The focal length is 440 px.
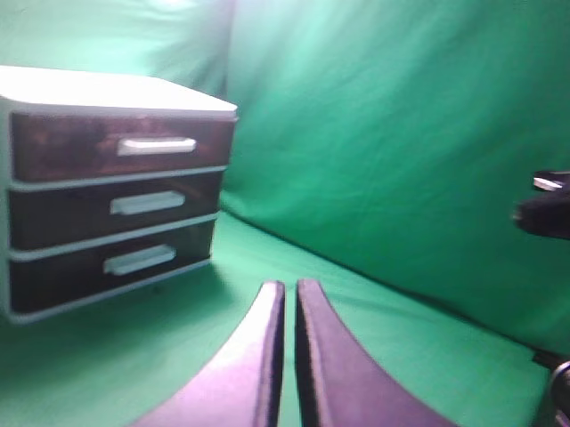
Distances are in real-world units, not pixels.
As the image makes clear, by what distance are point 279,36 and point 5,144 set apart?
52.9 centimetres

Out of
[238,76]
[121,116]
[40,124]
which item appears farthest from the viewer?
[238,76]

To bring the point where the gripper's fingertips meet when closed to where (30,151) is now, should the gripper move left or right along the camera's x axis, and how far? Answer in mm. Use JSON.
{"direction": "left", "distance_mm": 284}

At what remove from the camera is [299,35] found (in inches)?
32.21

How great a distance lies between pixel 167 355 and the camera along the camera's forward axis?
1.827ft

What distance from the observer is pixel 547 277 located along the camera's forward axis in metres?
0.677

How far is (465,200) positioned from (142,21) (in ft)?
2.099

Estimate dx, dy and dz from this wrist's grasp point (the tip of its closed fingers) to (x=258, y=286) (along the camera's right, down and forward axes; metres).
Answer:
(-0.047, 0.118, 0.634)

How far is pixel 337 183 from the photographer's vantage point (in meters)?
0.843

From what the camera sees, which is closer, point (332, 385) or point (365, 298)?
point (332, 385)

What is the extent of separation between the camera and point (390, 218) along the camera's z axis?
797 millimetres

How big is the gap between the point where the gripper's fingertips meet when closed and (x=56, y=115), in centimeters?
47.2

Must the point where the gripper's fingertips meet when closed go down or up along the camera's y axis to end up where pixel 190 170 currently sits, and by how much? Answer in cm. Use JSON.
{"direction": "up", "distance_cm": 7.6}

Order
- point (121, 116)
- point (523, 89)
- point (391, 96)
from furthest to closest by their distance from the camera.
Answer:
point (391, 96)
point (523, 89)
point (121, 116)

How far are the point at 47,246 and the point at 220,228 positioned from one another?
0.425 m

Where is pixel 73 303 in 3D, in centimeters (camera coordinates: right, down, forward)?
(-28.8, 14.3, 60.2)

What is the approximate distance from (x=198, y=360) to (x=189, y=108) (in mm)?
344

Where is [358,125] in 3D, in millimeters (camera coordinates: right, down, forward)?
(133, -132, 792)

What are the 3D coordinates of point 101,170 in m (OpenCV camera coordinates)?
(-0.233, -0.036, 0.560)

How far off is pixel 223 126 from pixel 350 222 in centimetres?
31.4

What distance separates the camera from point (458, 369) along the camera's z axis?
0.646 m

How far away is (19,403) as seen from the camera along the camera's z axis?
453 mm

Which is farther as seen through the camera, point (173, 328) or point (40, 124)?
point (173, 328)

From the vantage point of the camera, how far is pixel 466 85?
2.225ft

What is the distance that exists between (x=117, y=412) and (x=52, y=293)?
7.65 inches

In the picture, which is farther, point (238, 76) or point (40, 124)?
point (238, 76)

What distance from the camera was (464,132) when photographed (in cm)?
69.2
